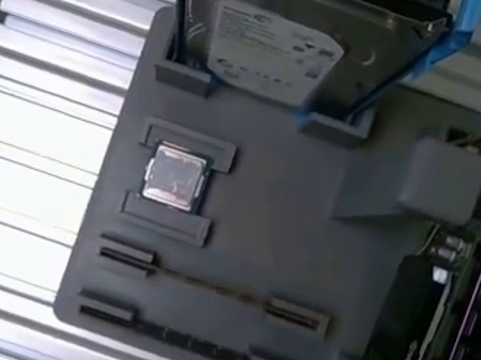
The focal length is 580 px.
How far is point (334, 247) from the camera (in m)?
0.357
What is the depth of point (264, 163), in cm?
35.6
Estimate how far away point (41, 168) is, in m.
0.363
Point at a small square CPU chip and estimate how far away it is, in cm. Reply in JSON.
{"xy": [175, 174], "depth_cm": 34.4}
